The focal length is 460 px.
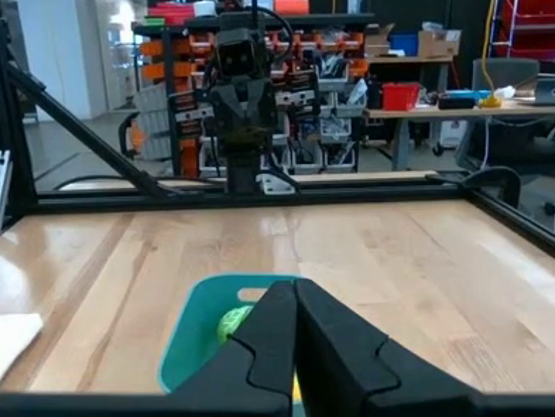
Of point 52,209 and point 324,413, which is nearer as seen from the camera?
point 324,413

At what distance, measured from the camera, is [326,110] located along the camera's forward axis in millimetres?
2243

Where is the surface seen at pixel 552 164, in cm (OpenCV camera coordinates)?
(172.0, -27.2, 299.2)

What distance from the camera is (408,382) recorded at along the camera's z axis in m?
0.060

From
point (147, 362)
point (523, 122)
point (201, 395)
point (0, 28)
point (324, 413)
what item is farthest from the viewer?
point (523, 122)

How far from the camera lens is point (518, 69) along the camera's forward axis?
9.280 ft

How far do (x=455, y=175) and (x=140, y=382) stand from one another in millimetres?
665

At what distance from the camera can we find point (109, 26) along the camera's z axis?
4.847m

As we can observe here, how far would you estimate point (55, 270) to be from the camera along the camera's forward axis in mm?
535

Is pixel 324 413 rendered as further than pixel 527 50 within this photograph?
No

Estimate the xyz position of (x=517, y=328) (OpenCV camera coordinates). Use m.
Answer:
(0.217, 0.109, 0.426)

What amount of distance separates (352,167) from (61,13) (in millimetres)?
3942

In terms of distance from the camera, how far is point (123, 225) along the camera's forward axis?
0.680 m

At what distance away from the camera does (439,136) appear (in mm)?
3741

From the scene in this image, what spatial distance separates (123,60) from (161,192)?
4755 mm

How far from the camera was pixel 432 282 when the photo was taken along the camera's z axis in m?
0.512

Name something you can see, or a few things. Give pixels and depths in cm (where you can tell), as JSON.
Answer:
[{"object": "green ball", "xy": [236, 321]}, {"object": "tub", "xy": [202, 334], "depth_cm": 36.8}]

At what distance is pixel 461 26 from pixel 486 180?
3.661 meters
